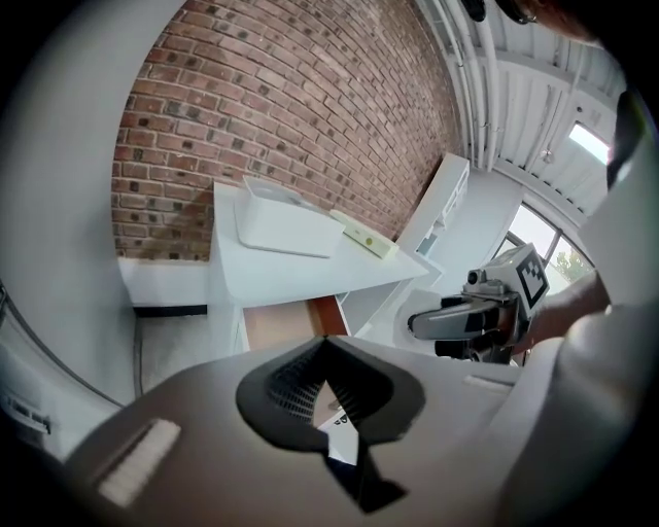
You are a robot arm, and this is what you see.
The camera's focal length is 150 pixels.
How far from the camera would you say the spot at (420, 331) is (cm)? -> about 13.0 cm
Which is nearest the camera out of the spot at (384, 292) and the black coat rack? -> I don't see a black coat rack.
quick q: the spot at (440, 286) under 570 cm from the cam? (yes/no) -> yes
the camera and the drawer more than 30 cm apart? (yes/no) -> yes
